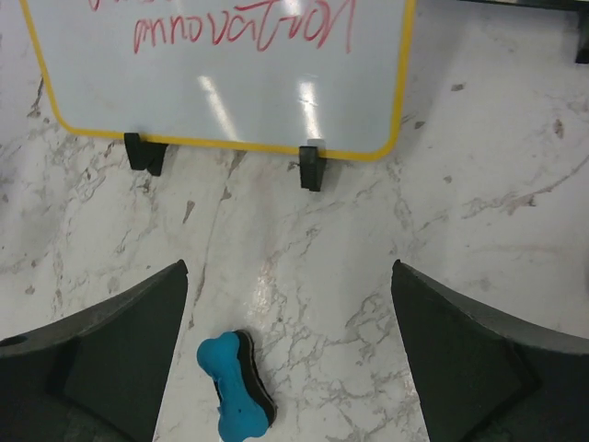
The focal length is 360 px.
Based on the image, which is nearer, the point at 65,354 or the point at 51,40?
the point at 65,354

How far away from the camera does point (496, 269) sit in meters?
0.242

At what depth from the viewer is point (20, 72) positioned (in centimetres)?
39.5

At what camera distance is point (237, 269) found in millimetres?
288

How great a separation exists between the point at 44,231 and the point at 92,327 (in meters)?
0.325

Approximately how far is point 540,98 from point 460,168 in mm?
75

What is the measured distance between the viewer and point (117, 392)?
0.091 meters

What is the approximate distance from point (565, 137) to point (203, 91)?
0.846ft

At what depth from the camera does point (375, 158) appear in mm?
247

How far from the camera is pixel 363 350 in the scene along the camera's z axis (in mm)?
254

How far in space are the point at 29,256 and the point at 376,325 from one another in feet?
1.078

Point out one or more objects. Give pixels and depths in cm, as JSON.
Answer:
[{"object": "eraser", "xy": [237, 387], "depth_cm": 24.9}]

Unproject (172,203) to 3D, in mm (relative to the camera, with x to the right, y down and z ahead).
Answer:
(-105, -16, 314)

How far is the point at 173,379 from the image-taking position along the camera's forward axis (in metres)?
0.285

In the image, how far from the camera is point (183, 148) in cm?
32.2

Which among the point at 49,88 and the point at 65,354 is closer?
the point at 65,354

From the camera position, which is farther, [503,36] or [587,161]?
[503,36]

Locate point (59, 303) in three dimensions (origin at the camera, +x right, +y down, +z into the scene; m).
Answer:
(-0.213, 0.074, 0.325)
